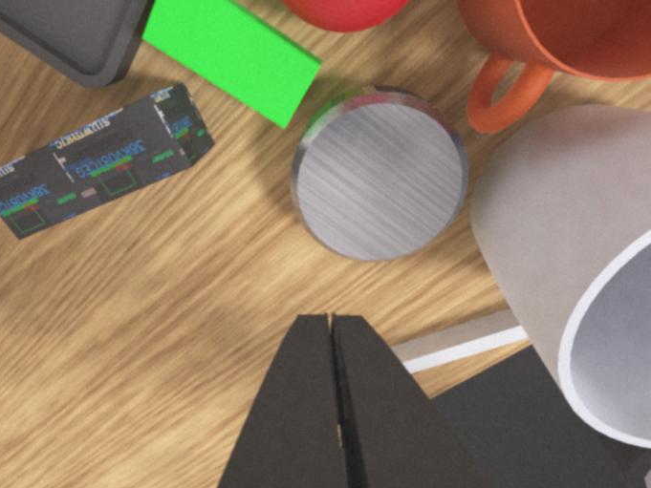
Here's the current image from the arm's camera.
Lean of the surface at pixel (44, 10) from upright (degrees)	90°
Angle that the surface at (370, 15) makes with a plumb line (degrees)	27°
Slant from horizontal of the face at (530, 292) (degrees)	90°
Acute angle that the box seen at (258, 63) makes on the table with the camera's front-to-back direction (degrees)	59°
